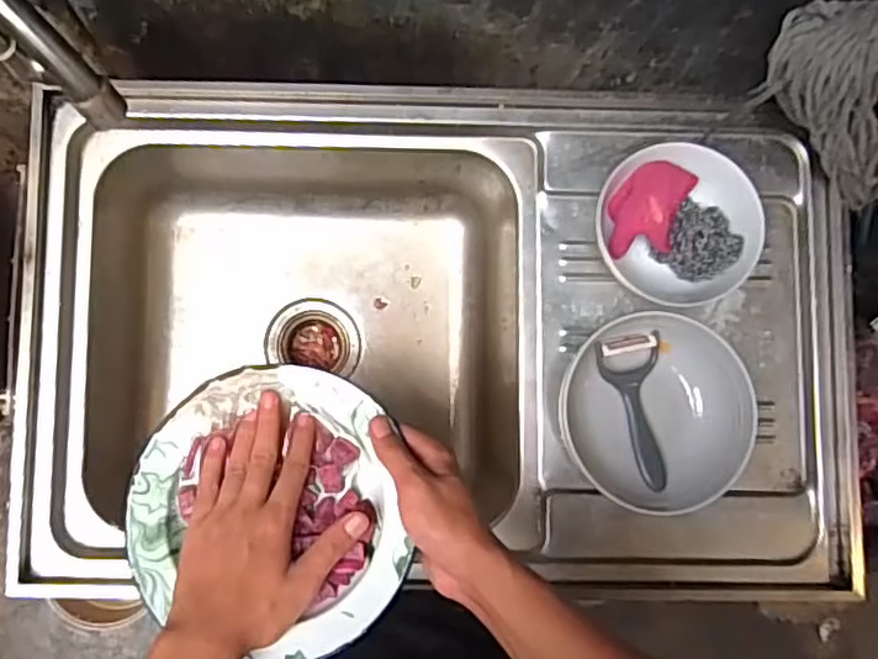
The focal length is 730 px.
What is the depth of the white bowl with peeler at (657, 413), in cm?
66.3
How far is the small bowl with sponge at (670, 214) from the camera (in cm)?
68.7
